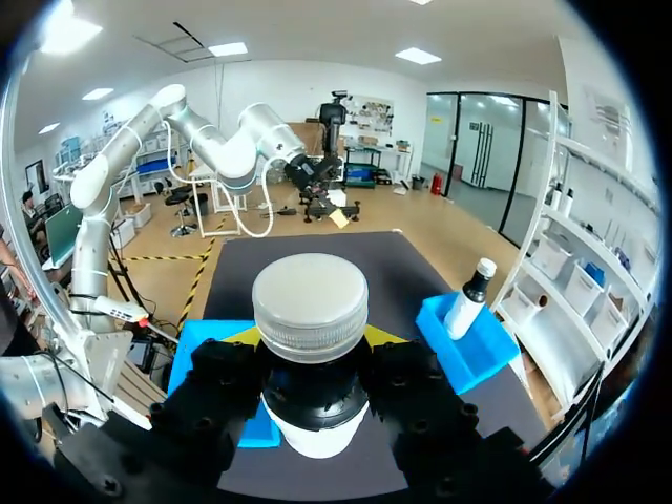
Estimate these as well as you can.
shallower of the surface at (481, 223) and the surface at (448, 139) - the surface at (481, 223)
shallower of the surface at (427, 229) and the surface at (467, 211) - the surface at (427, 229)
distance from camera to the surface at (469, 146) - 10.4 ft
